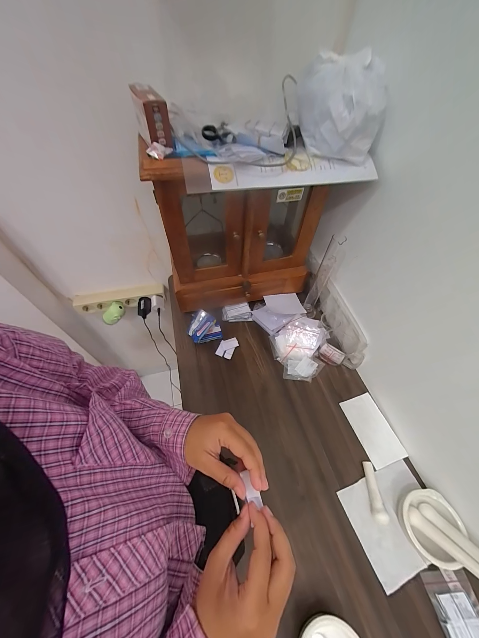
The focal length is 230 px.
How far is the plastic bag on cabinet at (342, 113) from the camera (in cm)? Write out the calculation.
Edges: (360, 50), (360, 164)
Real size ≈ 17.8 cm
Apparent size = 164 − 50 = 114 px
Distance from the camera = focal length × real size / apparent size = 230 × 17.8 / 114 = 35.9 cm
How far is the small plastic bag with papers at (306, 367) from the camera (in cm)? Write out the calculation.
Edges: (283, 364), (323, 367)
Real size ≈ 10.0 cm
Apparent size = √((323 − 283)² + (367 − 364)²) = 40 px
Distance from the camera = focal length × real size / apparent size = 230 × 10.0 / 40 = 57.5 cm
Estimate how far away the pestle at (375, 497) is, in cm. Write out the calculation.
Edges: (363, 461), (383, 525)
Real size ≈ 12.8 cm
Apparent size = √((383 − 363)² + (525 − 461)²) = 67 px
Distance from the camera = focal length × real size / apparent size = 230 × 12.8 / 67 = 43.9 cm
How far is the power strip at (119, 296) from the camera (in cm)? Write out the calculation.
Edges: (73, 306), (165, 291)
Real size ≈ 32.8 cm
Apparent size = √((165 − 73)² + (306 − 291)²) = 93 px
Distance from the camera = focal length × real size / apparent size = 230 × 32.8 / 93 = 81.1 cm
